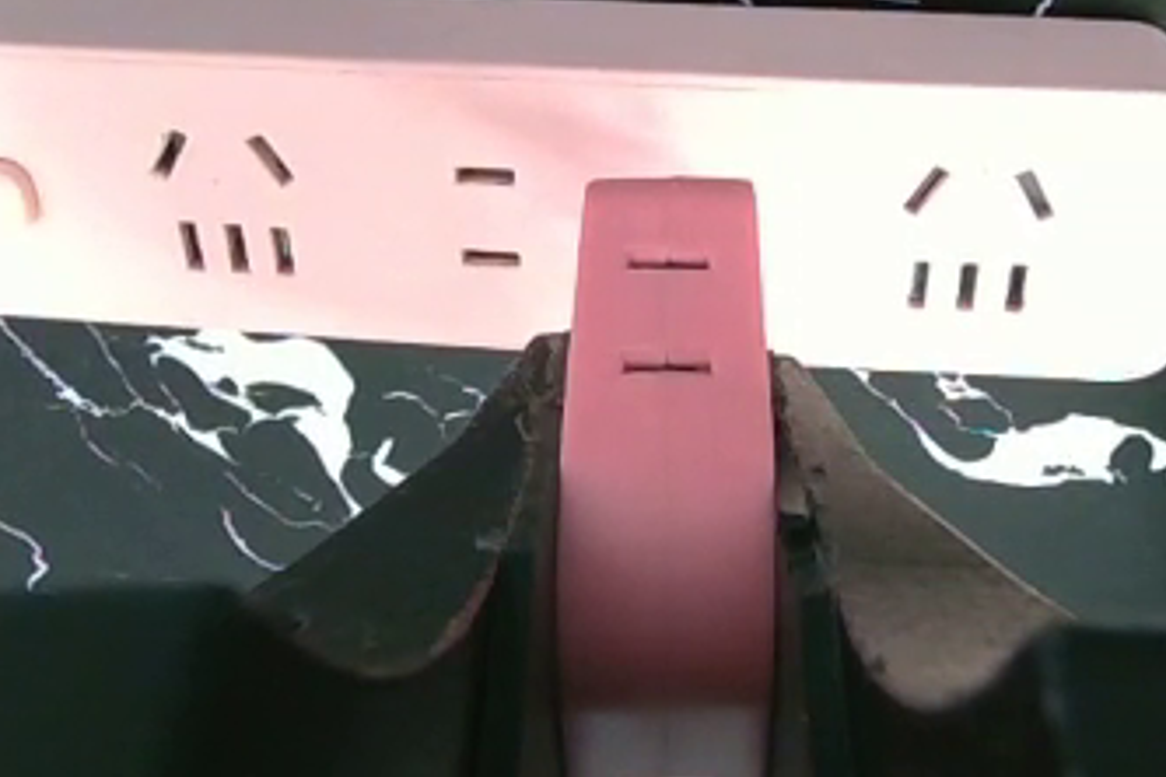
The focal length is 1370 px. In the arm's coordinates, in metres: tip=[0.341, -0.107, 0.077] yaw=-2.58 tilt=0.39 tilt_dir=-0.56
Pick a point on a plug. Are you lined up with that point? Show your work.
Plug: pixel (667, 558)
Going straight down, the gripper lands at: (760, 119)
Offset right in the image ≈ 0.008 m (measured in the arm's xy plane; from this camera angle, the point appears left of the landing spot)
Offset up in the image ≈ 0.020 m (measured in the arm's xy plane; from this camera angle, the point appears below the landing spot)
Image right, in the arm's axes = (cos(yaw), sin(yaw)) = (cos(-2.58), sin(-2.58)) = (-0.846, -0.533)
Image up, in the arm's axes = (-sin(yaw), cos(yaw)) = (0.533, -0.846)
Move = offset right * image right + offset up * image up = 0.008 * (-0.846, -0.533) + 0.020 * (0.533, -0.846) = (0.004, -0.021) m
Goal = tip + move = (0.341, -0.107) + (0.004, -0.021) = (0.345, -0.128) m
Distance to move = sqrt(0.004^2 + (-0.021)^2) = 0.021 m
Lined up (within 0.02 m)? 0.021 >= 0.02, so no
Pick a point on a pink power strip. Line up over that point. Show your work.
Pink power strip: pixel (96, 190)
Going straight down, the gripper lands at: (760, 119)
Offset right in the image ≈ -0.084 m
Offset up in the image ≈ 0.001 m
Image right, in the arm's axes = (cos(yaw), sin(yaw)) = (cos(-2.58), sin(-2.58)) = (-0.846, -0.533)
Image up, in the arm's axes = (-sin(yaw), cos(yaw)) = (0.533, -0.846)
Move = offset right * image right + offset up * image up = -0.084 * (-0.846, -0.533) + 0.001 * (0.533, -0.846) = (0.072, 0.044) m
Goal = tip + move = (0.341, -0.107) + (0.072, 0.044) = (0.413, -0.063) m
Distance to move = sqrt(0.072^2 + 0.044^2) = 0.084 m
Already lined up (within 0.02 m)? 0.084 >= 0.02, so no
